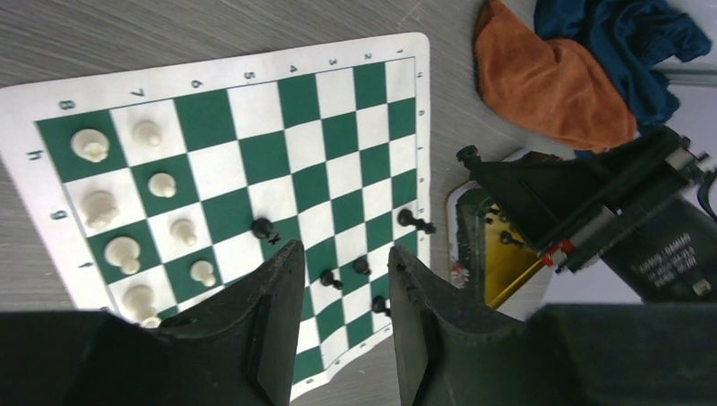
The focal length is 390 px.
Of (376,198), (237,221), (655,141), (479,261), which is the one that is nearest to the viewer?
(655,141)

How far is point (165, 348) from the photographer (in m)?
0.04

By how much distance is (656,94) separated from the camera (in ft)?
1.80

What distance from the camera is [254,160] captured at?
29.7 centimetres

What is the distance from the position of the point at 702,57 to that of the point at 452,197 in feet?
1.53

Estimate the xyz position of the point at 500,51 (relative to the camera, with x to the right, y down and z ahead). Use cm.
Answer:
(15.7, -16.8, 43.3)

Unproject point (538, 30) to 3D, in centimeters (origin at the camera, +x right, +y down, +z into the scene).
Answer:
(22.1, -21.2, 48.1)

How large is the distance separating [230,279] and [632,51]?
581 mm

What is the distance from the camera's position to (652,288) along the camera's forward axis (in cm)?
21.7

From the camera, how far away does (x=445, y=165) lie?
1.467 feet

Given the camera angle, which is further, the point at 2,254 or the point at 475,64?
the point at 475,64

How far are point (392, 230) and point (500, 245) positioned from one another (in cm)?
23.3

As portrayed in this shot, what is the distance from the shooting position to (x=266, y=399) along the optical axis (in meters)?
0.08

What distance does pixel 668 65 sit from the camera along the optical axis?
25.20 inches

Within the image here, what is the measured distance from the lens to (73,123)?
0.22 m

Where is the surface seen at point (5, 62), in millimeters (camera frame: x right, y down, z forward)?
(-182, -72, 195)

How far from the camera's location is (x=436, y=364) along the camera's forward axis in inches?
2.52

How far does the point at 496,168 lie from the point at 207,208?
213mm

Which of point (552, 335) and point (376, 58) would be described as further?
point (376, 58)

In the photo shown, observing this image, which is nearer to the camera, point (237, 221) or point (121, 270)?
point (121, 270)

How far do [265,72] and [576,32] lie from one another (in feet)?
1.44

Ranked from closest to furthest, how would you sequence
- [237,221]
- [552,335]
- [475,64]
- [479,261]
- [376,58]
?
[552,335] → [237,221] → [376,58] → [475,64] → [479,261]

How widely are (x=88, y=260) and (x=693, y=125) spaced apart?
33.07 inches
